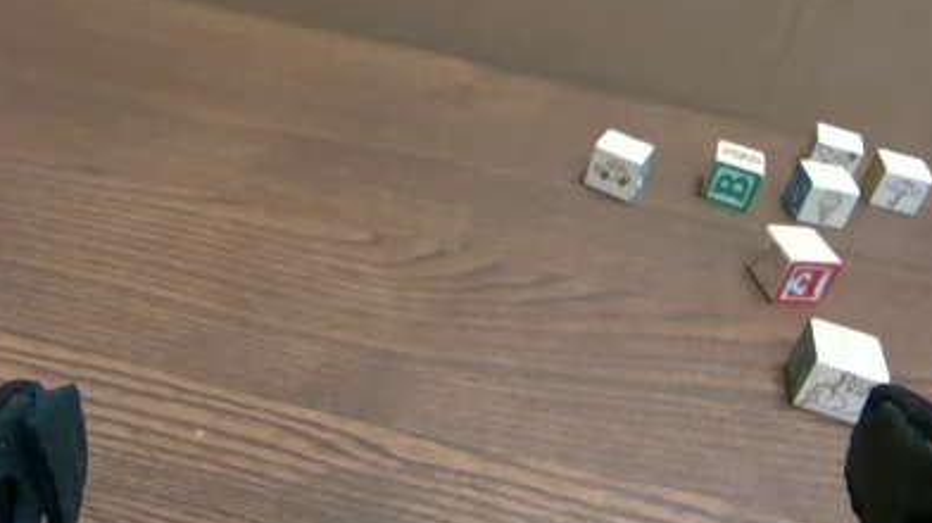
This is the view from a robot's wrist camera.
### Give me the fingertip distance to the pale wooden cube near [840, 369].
29.1 cm

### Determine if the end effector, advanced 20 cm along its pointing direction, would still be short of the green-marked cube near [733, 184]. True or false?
True

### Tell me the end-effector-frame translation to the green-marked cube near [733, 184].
Right 18.3 cm; down 15.6 cm; forward 35.2 cm

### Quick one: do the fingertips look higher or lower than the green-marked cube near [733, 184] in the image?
Lower

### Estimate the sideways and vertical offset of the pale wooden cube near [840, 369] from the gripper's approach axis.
Right 17.0 cm; down 15.2 cm

